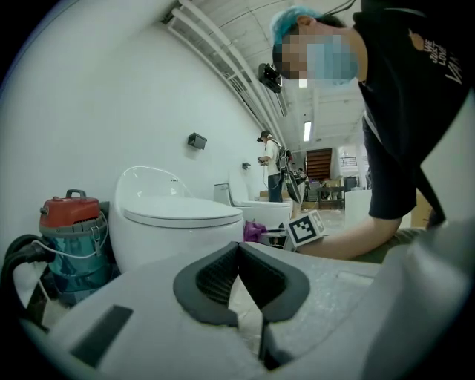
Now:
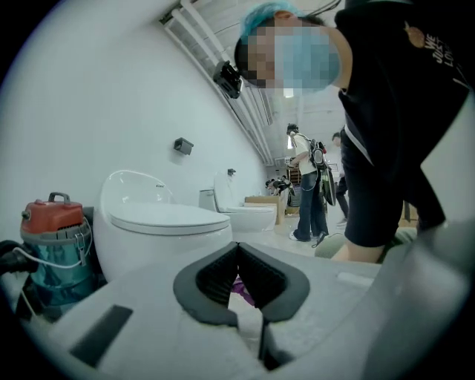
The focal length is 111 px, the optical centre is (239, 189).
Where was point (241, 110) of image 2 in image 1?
[254, 102]
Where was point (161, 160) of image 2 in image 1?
[176, 156]
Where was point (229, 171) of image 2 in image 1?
[244, 164]
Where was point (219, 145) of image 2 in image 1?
[233, 139]
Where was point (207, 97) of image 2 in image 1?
[218, 91]
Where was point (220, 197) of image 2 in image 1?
[235, 191]
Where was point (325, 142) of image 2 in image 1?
[343, 134]
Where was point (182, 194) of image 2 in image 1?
[197, 188]
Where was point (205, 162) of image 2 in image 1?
[219, 156]
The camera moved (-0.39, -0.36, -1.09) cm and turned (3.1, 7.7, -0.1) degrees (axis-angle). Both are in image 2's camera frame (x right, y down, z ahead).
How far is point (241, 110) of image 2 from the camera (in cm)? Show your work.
Match in image 1: (254, 102)
Lens distortion: too large to triangulate
Depth by eye ≈ 230.0 cm
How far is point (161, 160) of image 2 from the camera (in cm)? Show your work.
Match in image 1: (176, 156)
Lens distortion: too large to triangulate
Depth by eye ≈ 88.1 cm
